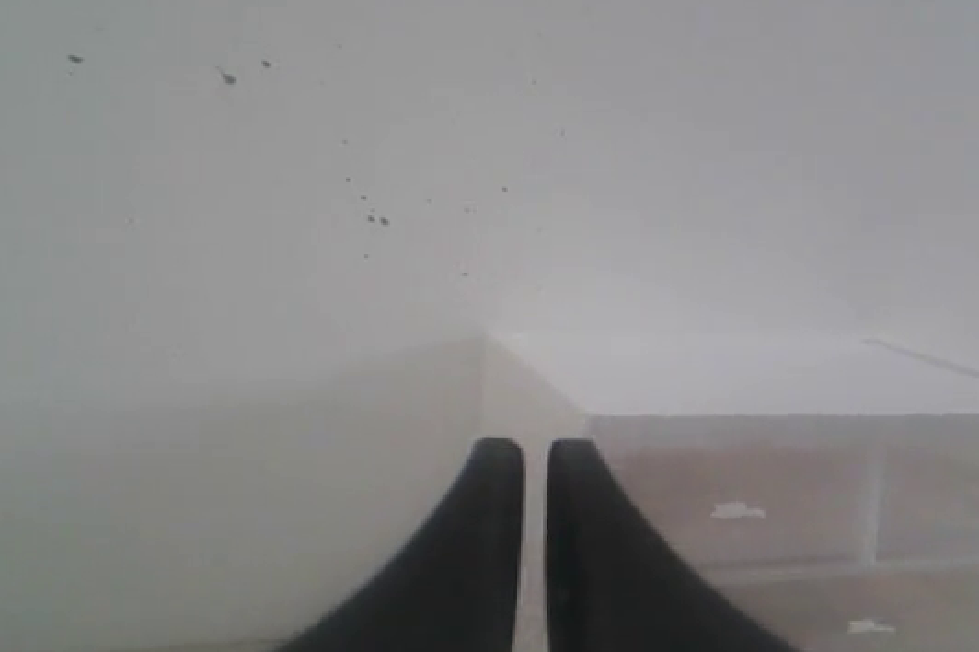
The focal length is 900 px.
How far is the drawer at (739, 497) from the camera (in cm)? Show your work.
Real span ≈ 6.7 cm
Endpoints: (738, 448), (741, 564)
Span in pixels = √((741 - 738)² + (564 - 448)²) = 116 px
Distance from the camera = focal length · real span / span in pixels = 900 · 6.7 / 116 = 52.0 cm
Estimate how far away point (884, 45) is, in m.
0.68
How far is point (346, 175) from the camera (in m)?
0.60
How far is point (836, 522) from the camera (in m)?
0.52
